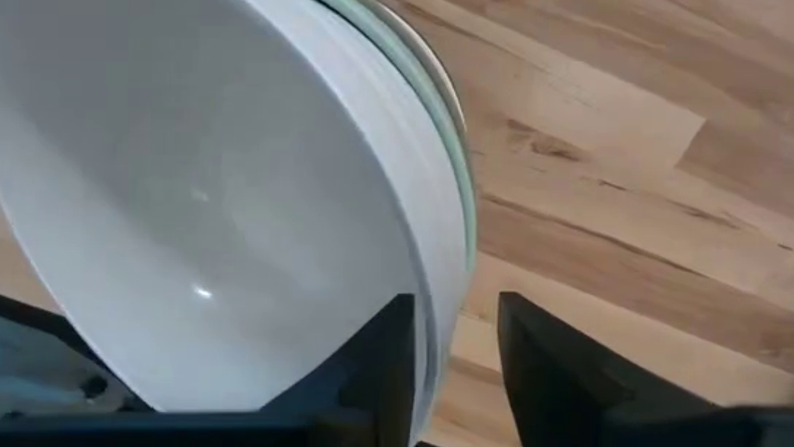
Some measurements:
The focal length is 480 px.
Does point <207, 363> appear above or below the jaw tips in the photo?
In the photo, point <207, 363> is below the jaw tips.

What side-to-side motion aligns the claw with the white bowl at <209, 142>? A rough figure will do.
Best guess: 9 cm to the left.

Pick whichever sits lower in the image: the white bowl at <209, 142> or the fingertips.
The fingertips are lower in the image.

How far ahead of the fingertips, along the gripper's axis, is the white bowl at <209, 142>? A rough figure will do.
It's 8 cm.

